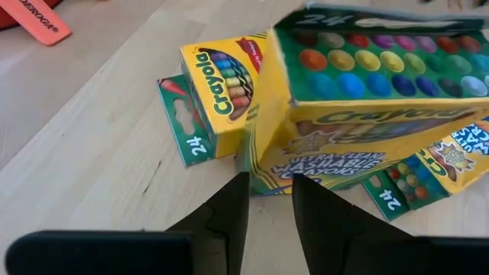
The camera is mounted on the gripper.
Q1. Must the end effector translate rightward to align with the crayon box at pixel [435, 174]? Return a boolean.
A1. True

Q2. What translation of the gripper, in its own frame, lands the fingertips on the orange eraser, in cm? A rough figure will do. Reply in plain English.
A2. The fingertips need to go 16 centimeters left, 8 centimeters up and 9 centimeters forward.

